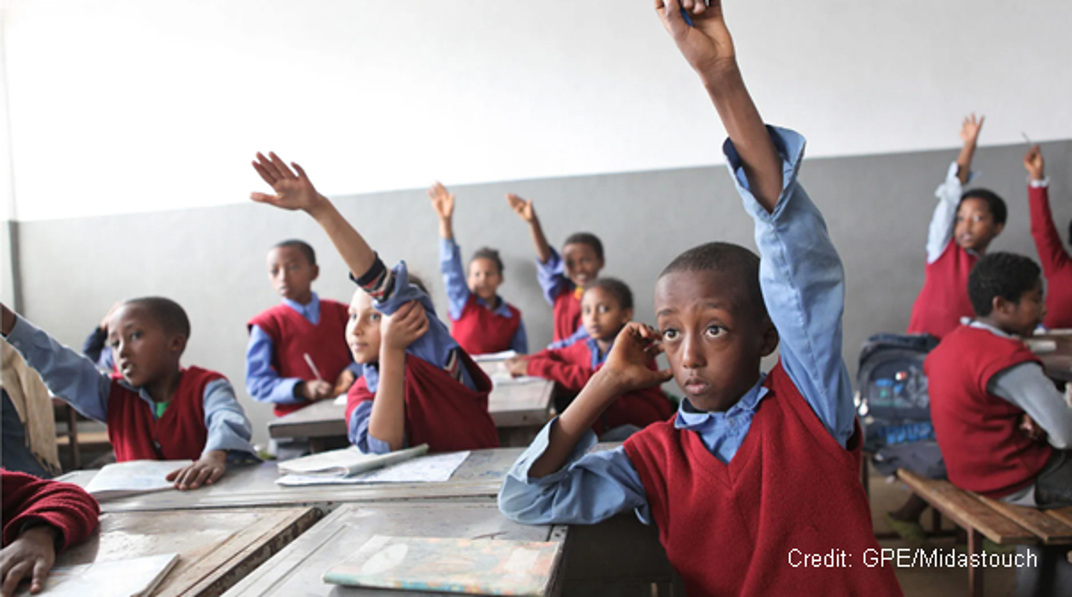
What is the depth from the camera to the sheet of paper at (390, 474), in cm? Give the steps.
Edges: (275, 482), (462, 465)
Physical size parallel to the image plane ≈ 37.4 cm
Apparent size = √((462 - 275)² + (482 - 465)²) = 188 px
Focal length ≈ 700 px
Distance from the camera = focal length × physical size / apparent size = 700 × 37.4 / 188 = 139.3 cm
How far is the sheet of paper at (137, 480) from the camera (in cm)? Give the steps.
Edges: (90, 480), (190, 465)
Physical size parallel to the image plane ≈ 21.5 cm
Apparent size = √((190 - 90)² + (480 - 465)²) = 101 px
Distance from the camera = focal length × physical size / apparent size = 700 × 21.5 / 101 = 149.0 cm
